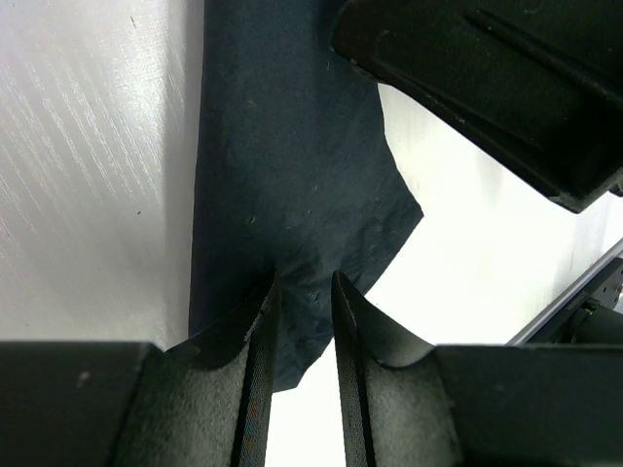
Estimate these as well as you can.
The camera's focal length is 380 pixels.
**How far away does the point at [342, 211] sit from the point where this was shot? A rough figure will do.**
The camera is 0.16m from the point at [342, 211].

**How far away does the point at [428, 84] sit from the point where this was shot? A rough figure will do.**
The camera is 0.10m from the point at [428, 84].

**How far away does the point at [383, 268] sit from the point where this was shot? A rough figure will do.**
The camera is 0.19m from the point at [383, 268].

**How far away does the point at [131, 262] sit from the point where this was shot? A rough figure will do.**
The camera is 0.12m from the point at [131, 262].

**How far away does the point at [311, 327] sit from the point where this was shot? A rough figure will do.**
The camera is 0.17m from the point at [311, 327].

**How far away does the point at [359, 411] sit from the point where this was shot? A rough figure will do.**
The camera is 0.07m from the point at [359, 411].

